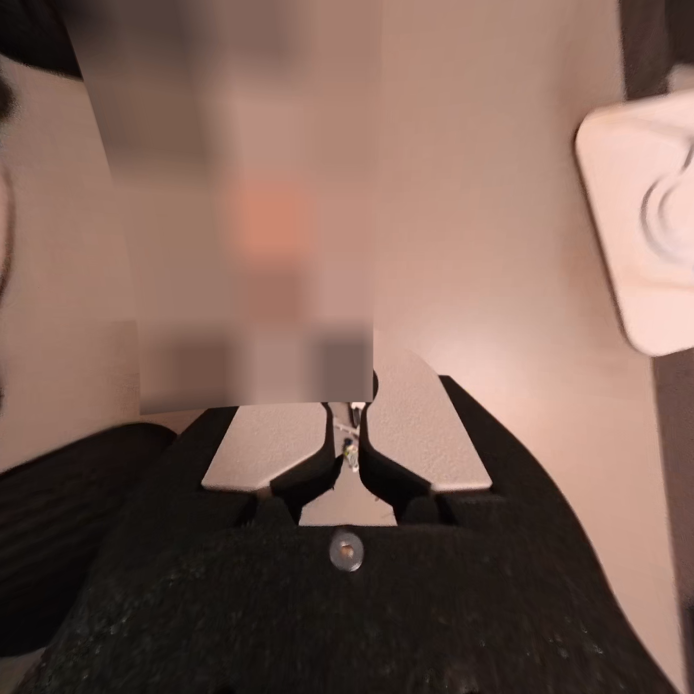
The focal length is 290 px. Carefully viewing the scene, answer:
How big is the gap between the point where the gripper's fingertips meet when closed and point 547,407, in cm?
22.1

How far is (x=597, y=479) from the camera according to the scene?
259 millimetres

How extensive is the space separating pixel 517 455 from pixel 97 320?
301 mm

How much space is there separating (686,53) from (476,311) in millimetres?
332

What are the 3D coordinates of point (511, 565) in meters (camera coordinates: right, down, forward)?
(0.027, 0.036, 0.048)

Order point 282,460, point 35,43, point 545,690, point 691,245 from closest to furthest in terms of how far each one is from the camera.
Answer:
point 545,690
point 282,460
point 35,43
point 691,245

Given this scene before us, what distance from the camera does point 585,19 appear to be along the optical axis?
27.7 cm

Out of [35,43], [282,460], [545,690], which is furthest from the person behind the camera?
[35,43]

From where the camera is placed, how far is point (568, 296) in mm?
265

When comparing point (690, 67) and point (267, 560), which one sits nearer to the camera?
point (267, 560)

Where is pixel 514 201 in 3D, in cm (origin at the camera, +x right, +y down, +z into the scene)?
(15.2, -13.2, 26.6)

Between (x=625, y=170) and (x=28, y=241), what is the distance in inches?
20.61

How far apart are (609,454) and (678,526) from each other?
89 mm

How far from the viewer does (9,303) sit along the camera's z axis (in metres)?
0.234

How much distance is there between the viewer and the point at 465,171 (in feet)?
0.865

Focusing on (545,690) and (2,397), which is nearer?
(545,690)

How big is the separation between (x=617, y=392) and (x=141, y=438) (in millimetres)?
404

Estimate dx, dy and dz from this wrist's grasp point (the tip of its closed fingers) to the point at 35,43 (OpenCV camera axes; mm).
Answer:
(-246, -231, 85)

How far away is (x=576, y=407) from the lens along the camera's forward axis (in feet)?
0.856

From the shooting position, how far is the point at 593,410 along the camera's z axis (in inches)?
10.30

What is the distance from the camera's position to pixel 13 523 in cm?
20.8

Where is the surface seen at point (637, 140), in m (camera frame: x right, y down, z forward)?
(0.270, -0.192, 0.271)

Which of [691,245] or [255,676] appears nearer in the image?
[255,676]

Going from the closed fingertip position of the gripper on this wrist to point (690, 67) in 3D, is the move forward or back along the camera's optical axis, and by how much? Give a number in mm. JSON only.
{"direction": "forward", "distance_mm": 138}

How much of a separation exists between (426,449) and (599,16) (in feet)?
1.498

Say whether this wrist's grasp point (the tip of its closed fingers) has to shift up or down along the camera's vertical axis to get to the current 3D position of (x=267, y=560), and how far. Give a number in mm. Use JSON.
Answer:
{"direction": "down", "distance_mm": 44}

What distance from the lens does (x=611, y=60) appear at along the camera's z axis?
0.909ft
